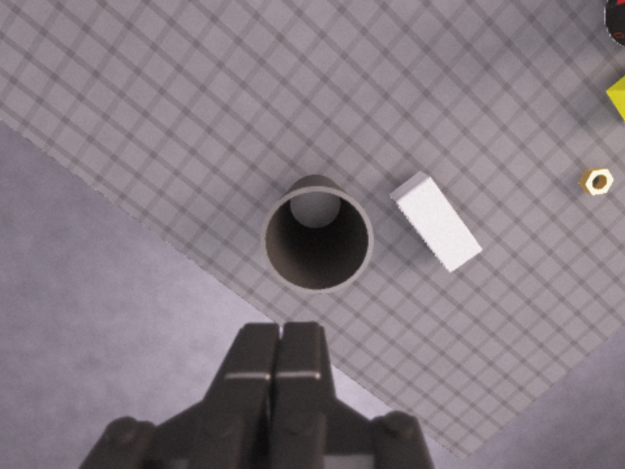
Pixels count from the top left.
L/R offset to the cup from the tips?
Close to 0.7 centimetres right.
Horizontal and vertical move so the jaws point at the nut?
Go 23.9 centimetres right and 1.0 centimetres up.
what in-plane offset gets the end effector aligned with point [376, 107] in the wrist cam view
Just 5.4 centimetres right and 6.8 centimetres up.
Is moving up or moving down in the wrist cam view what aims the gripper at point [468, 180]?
Up, in its own frame.
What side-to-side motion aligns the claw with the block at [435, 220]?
From here, 9.8 centimetres right.
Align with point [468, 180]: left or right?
From what I can see, right.
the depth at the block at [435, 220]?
31.9 centimetres, roughly.
